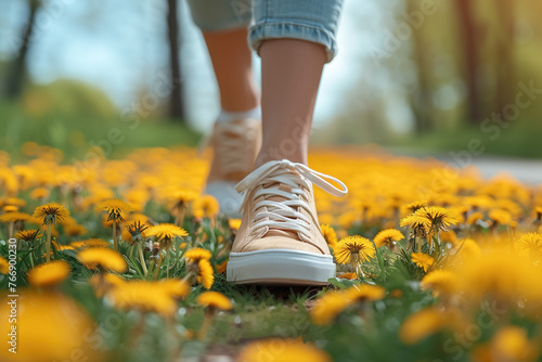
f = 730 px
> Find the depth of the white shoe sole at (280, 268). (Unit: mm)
669 millimetres
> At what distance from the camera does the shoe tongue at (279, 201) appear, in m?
0.744 metres
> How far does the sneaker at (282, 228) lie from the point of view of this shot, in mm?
720 millimetres
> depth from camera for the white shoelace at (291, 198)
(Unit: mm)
743 millimetres
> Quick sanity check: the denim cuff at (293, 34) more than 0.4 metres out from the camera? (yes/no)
yes
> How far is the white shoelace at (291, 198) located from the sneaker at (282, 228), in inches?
1.5 inches
